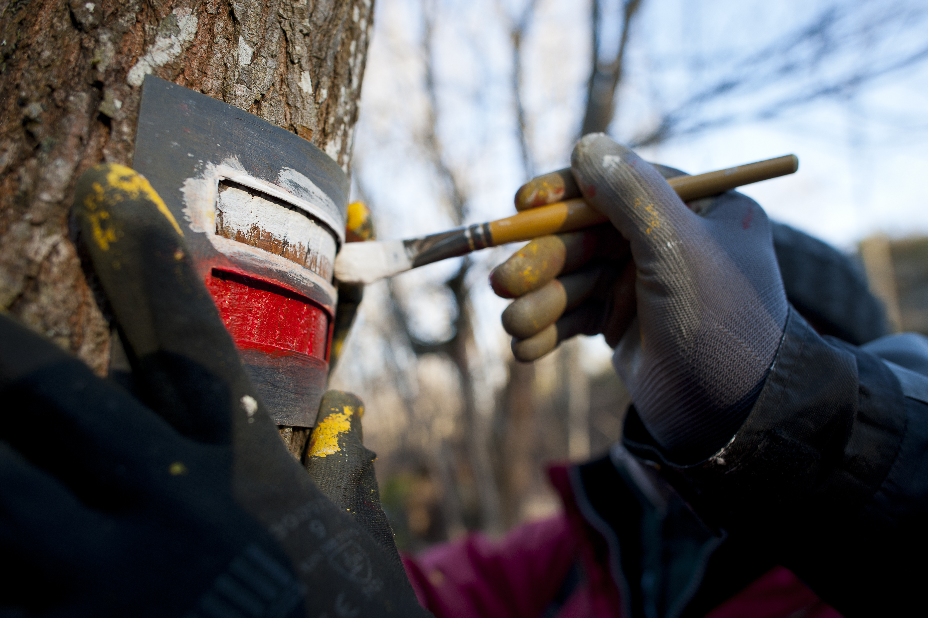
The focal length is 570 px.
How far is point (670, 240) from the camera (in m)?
0.224
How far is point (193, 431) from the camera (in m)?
0.146
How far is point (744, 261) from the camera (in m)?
0.230
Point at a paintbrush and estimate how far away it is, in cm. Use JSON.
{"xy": [528, 225], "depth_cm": 24.9}
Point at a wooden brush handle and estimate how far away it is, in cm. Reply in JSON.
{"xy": [589, 216], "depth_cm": 25.2}
